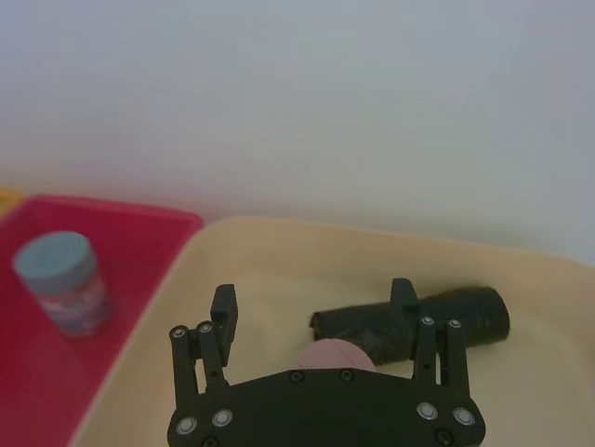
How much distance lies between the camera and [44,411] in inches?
10.18

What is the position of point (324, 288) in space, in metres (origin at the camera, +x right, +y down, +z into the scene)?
(0.024, 0.062, 0.347)

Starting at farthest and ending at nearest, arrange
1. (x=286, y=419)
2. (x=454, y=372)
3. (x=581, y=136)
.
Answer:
1. (x=581, y=136)
2. (x=454, y=372)
3. (x=286, y=419)

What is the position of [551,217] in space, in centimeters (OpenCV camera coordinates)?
(21.5, -0.5, 30.8)

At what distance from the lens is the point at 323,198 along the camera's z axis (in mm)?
338

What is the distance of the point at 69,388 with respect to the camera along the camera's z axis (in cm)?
27.3

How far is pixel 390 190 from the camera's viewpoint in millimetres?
319

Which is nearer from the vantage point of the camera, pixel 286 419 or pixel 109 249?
pixel 286 419

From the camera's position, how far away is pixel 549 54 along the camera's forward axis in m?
0.234

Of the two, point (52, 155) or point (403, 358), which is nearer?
point (403, 358)

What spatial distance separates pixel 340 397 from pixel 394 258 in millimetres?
217

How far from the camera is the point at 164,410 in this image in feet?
0.842

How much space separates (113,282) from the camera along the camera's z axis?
34.5 cm

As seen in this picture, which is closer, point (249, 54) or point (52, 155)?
point (249, 54)

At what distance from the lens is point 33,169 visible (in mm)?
383

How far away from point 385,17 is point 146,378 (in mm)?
284

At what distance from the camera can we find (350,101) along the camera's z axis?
27.7 cm

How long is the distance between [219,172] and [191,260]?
0.092 m

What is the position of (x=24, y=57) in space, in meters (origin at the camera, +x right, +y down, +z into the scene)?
(-0.232, -0.140, 0.305)

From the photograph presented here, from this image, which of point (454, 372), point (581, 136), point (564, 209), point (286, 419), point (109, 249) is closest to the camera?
point (286, 419)

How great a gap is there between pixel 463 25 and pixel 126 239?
1.082 ft

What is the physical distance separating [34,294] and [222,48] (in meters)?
0.225

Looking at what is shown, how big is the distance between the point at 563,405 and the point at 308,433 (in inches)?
11.06
